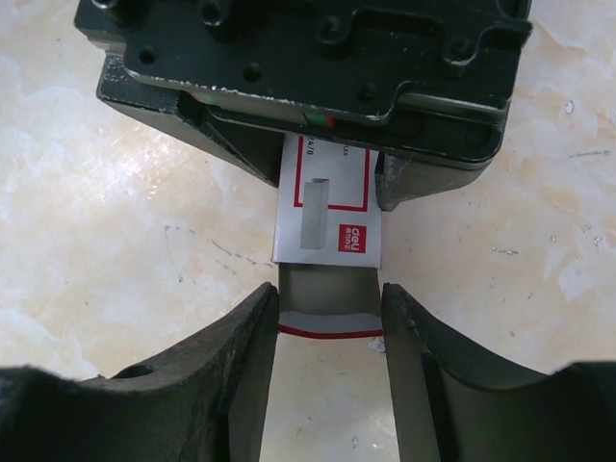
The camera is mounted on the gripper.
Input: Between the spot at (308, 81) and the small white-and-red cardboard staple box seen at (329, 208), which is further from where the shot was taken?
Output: The small white-and-red cardboard staple box seen at (329, 208).
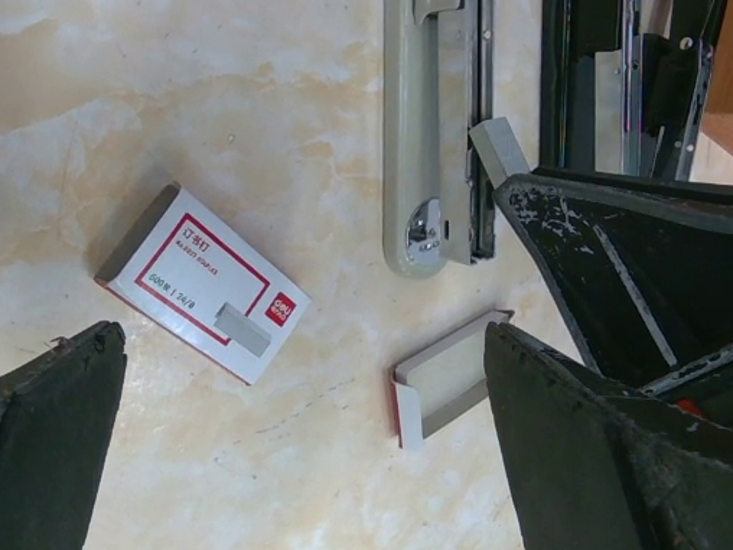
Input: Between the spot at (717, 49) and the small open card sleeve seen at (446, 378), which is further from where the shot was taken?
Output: The spot at (717, 49).
